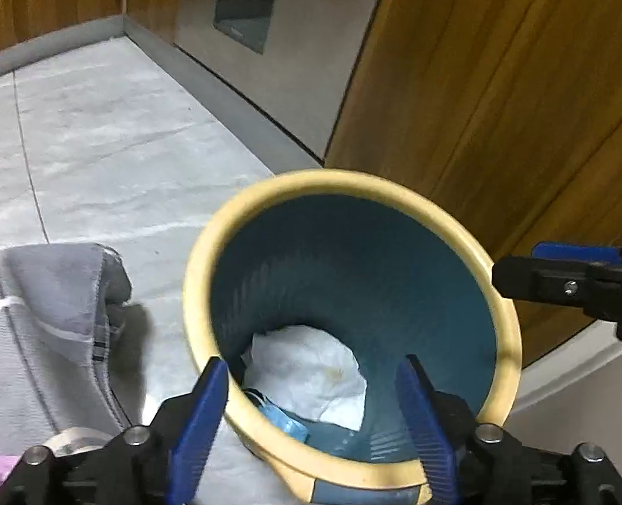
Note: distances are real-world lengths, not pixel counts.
What's the distance between the spot at pixel (x=505, y=210) and the spot at pixel (x=464, y=451)? Answer: Approximately 37.6 centimetres
What's the distance between the spot at pixel (x=121, y=132) and the spot at pixel (x=159, y=465)? Answer: Approximately 81.7 centimetres
What's the distance between the spot at pixel (x=256, y=231) and the spot at pixel (x=179, y=446)? Answer: Approximately 23.8 centimetres
